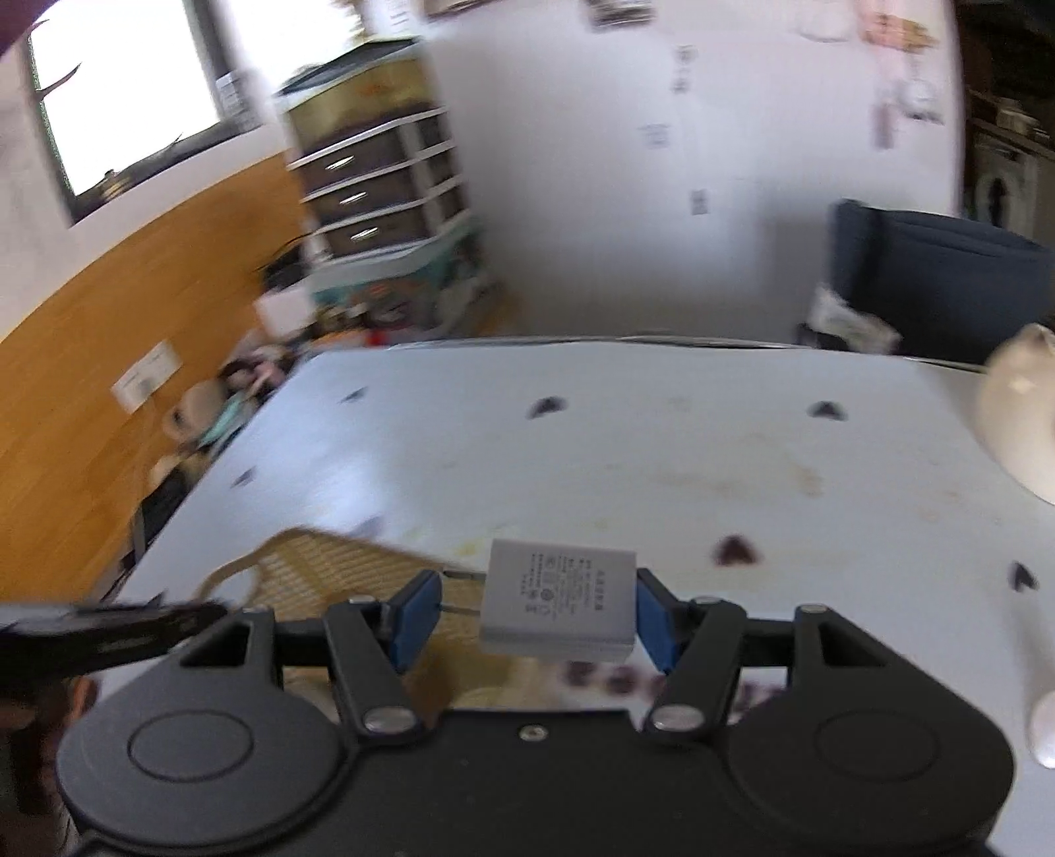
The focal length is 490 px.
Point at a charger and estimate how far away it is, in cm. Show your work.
Pixel: (558, 604)
Opposite edges: (555, 660), (565, 545)
Size in pixels = √((565 - 555)² + (660 - 545)²) = 115 px
Physical size ≈ 3.1 cm
Distance from the camera = focal length · physical size / size in pixels = 490 · 3.1 / 115 = 13.2 cm
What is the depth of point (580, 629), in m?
0.117
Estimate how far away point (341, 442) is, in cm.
49.5
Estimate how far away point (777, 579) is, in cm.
28.0
